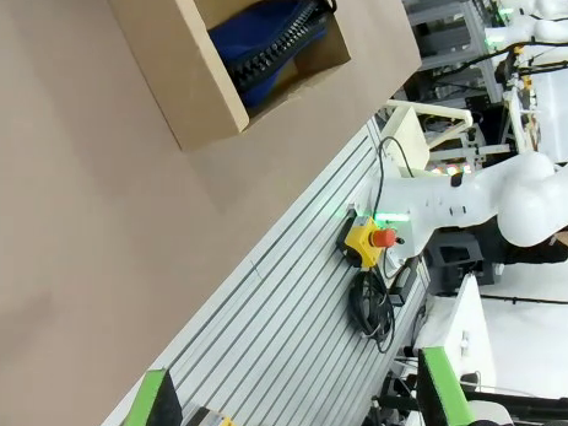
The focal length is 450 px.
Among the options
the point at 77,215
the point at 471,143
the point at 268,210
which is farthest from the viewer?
the point at 471,143

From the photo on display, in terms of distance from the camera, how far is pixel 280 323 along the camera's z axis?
0.741m

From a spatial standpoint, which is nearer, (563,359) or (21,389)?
(21,389)

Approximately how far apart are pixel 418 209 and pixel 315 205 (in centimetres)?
23.5

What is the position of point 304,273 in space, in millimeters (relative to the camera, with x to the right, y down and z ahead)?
(38, 108, 799)

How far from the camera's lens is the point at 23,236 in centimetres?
30.8

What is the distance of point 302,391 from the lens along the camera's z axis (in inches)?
30.45

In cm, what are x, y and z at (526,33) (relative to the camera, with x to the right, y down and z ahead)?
(128.3, -97.6, 200.4)

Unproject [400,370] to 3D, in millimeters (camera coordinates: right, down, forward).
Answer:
(300, 401, 1068)

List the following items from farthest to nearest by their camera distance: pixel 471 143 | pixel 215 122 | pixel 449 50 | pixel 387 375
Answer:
1. pixel 471 143
2. pixel 449 50
3. pixel 387 375
4. pixel 215 122

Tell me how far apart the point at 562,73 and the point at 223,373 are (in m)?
2.692

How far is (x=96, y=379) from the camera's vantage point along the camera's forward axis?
344 millimetres

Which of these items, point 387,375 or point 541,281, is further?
point 541,281

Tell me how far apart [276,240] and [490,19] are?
2241mm

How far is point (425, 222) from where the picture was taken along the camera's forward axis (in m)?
0.917

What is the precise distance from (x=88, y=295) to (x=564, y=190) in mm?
740

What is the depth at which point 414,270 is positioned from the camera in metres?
1.081

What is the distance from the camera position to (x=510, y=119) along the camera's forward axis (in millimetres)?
2353

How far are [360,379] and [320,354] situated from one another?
16.7 cm

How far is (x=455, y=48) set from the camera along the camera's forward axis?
231.6 cm

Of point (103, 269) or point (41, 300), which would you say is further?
point (103, 269)

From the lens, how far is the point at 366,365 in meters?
0.948

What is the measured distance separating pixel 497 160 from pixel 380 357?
210.7cm
